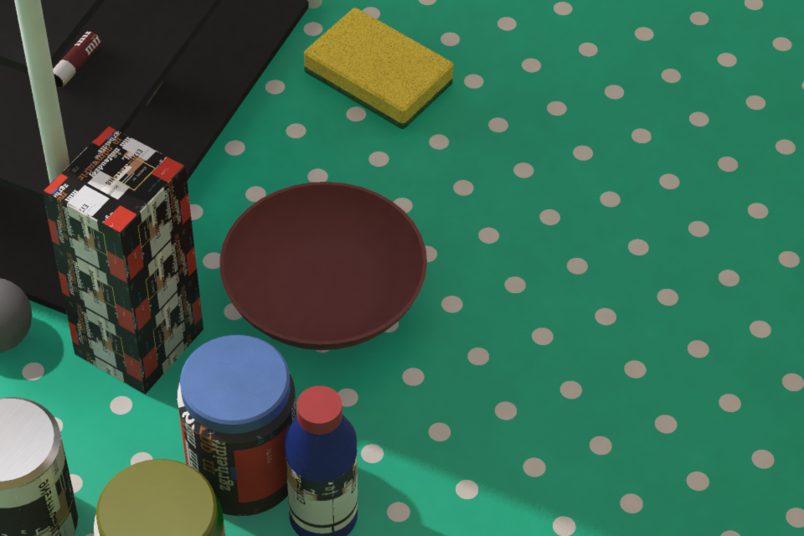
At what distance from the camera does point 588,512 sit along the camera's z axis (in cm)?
145.1

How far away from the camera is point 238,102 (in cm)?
168.5

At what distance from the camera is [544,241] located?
1.605 m

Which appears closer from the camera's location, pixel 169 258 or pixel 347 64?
pixel 169 258

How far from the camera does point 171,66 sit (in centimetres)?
152.9

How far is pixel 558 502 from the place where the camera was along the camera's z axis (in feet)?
4.777

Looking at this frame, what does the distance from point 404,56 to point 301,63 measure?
9.2 cm

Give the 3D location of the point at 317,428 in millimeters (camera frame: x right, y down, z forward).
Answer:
(-55, 106, 1333)

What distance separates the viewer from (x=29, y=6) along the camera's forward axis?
4.180 ft

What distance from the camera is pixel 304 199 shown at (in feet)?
5.203

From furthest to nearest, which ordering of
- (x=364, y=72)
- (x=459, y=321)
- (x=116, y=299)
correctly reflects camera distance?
(x=364, y=72)
(x=459, y=321)
(x=116, y=299)

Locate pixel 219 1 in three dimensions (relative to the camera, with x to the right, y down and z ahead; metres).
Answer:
(-0.142, -0.207, 1.571)

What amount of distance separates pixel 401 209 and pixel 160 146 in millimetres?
221

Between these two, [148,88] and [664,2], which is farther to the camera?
[664,2]

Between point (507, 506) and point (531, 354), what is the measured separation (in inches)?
5.35

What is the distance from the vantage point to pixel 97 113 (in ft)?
4.889

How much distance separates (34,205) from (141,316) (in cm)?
21.5
